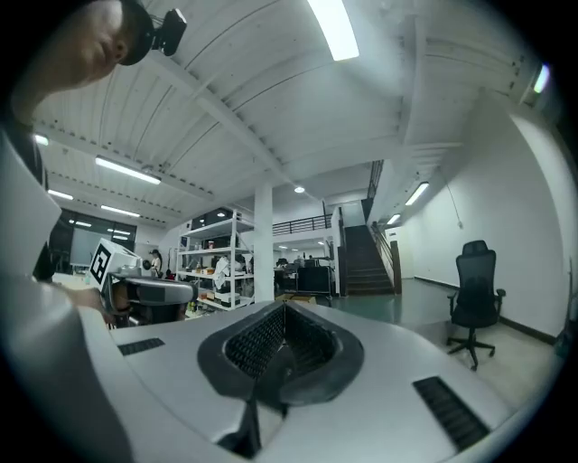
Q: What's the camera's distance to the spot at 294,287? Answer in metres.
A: Approximately 4.009m.
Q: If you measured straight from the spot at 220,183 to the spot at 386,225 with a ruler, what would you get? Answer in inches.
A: About 238.8in.
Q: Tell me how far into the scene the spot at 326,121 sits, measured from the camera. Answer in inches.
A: Around 56.2in.
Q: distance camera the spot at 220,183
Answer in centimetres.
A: Approximately 269.6cm.
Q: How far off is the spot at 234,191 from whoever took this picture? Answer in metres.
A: 2.804m, roughly.
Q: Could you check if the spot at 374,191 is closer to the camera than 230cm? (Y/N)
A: N
